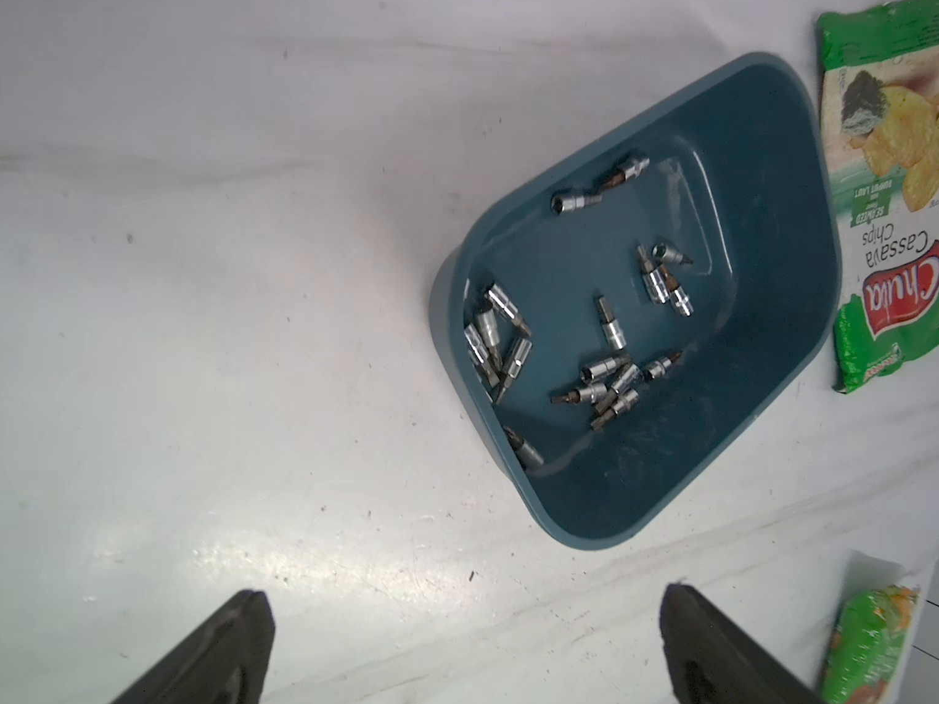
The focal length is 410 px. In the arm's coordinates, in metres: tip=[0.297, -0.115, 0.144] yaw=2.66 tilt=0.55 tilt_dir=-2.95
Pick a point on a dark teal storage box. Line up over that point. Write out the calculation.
Dark teal storage box: pixel (730, 193)
Where the gripper would land: (331, 438)
Gap right in the image ≈ 0.259 m
Gap up in the image ≈ 0.131 m
Image right, in the arm's axes = (cos(yaw), sin(yaw)) = (cos(2.66), sin(2.66)) = (-0.886, 0.463)
Image up, in the arm's axes = (-sin(yaw), cos(yaw)) = (-0.463, -0.886)
Move = gap right * image right + gap up * image up = 0.259 * (-0.886, 0.463) + 0.131 * (-0.463, -0.886) = (-0.290, 0.004) m
Goal = tip + move = (0.297, -0.115) + (-0.290, 0.004) = (0.007, -0.111) m
Distance to move = sqrt((-0.290)^2 + 0.004^2) = 0.290 m
Lined up before moving (within 0.02 m)? 0.290 >= 0.02, so no
